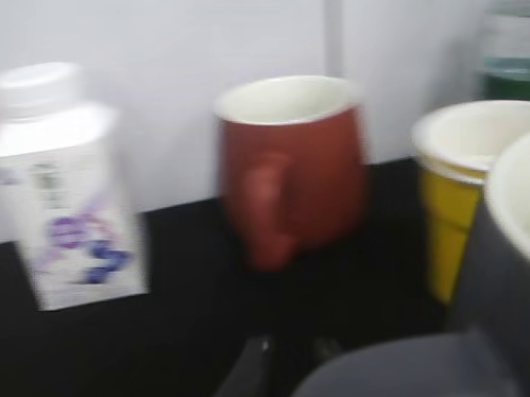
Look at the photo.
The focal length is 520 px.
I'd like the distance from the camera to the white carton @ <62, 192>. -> The distance between the lens and the white carton @ <62, 192> is 0.251 m.
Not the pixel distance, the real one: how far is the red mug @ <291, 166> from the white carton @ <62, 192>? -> The direct distance between the red mug @ <291, 166> and the white carton @ <62, 192> works out to 0.111 m.
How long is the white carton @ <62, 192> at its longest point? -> The span of the white carton @ <62, 192> along its longest direction is 0.124 m.
